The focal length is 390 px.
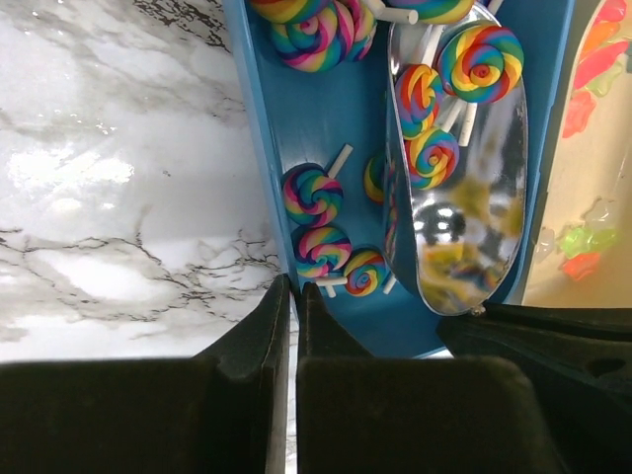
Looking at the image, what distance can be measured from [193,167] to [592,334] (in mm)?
149

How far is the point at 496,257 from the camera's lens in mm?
156

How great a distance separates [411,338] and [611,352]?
3.66 inches

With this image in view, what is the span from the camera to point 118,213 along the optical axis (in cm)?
15.0

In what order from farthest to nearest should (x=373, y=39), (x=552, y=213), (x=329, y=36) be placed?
(x=552, y=213), (x=373, y=39), (x=329, y=36)

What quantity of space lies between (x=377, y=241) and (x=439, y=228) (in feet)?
0.128

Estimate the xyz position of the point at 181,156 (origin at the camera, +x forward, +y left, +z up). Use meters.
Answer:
(0.147, 0.052, 0.032)

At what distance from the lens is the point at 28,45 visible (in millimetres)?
117

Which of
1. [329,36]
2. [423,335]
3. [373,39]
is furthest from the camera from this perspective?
[423,335]

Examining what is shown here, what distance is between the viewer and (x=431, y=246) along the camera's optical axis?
0.506 ft

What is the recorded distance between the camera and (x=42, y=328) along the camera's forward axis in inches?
6.49

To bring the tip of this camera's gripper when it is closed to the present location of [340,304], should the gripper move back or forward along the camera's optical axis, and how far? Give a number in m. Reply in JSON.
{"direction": "forward", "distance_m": 0.051}

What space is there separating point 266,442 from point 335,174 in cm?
11.9

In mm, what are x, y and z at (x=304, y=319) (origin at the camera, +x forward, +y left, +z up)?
(103, 4, -21)

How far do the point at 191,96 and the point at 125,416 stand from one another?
129mm

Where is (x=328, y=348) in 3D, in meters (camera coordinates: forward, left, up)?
(0.083, -0.002, -0.023)

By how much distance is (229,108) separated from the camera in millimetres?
143

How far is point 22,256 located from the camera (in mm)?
147

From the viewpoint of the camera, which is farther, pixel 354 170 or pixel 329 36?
pixel 354 170

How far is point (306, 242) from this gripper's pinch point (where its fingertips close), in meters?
0.028

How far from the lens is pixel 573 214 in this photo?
220mm

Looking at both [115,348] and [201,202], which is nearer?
[201,202]

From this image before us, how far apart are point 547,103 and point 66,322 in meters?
0.209

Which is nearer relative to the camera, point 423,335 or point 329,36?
point 329,36

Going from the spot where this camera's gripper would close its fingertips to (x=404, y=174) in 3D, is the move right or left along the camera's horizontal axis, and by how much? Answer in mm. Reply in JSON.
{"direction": "right", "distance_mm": 36}

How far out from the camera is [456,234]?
0.155 metres

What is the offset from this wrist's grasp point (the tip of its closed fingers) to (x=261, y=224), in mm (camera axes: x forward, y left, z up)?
(22, 19, 26)
